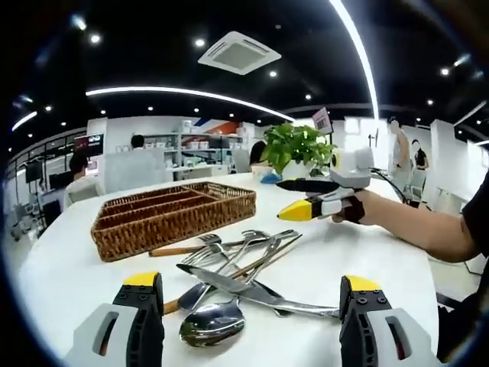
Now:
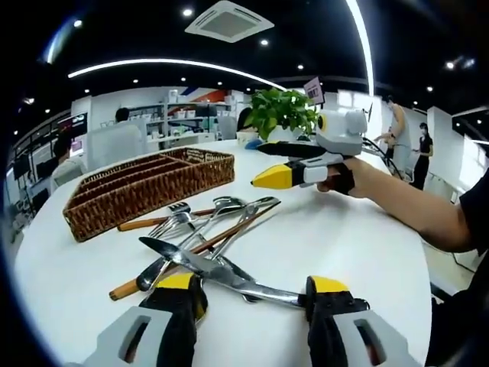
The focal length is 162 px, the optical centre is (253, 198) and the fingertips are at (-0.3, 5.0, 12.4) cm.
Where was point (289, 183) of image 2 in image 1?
[309, 216]
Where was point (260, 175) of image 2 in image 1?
[284, 209]
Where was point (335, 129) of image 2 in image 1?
[346, 166]
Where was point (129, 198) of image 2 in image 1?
[161, 227]
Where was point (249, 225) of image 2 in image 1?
[275, 255]
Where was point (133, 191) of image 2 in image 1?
[165, 221]
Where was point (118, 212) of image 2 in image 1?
[149, 239]
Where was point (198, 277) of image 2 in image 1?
[236, 298]
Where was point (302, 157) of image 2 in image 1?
[319, 192]
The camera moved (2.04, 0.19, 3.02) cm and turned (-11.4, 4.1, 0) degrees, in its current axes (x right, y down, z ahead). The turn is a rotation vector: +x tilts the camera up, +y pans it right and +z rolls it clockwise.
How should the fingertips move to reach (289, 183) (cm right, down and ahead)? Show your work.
Same point in image 1: (309, 216)
Lens distortion: small
Corrected for the turn = (309, 216) rotated by (11.4, -4.1, 0) degrees = (296, 184)
Parallax in x = 296 − 289 = 7 px, too small to triangulate
Estimated depth ≈ 19.2 cm
Right of the camera ≈ 4.4 cm
Down from the camera ≈ -1.7 cm
From the fingertips = (right, down, depth) − fingertips = (4.4, -1.7, 19.2) − (-0.3, 5.0, 12.4) = (4.7, -6.7, 6.8) cm
Would closing now pinch that exact spot? no
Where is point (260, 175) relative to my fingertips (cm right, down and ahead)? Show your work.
Same point in image 1: (284, 209)
Lens distortion: too large to triangulate
Estimated depth ≈ 18.8 cm
Right of the camera = (x − centre x) × depth / focal length = (260 − 253) × 18.8 / 162 = 0.8 cm
Down from the camera = (y − centre y) × depth / focal length = (175 − 198) × 18.8 / 162 = -2.7 cm
From the fingertips = (right, down, depth) − fingertips = (0.8, -2.7, 18.8) − (-0.3, 5.0, 12.4) = (1.1, -7.7, 6.4) cm
Would closing now pinch that exact spot? no
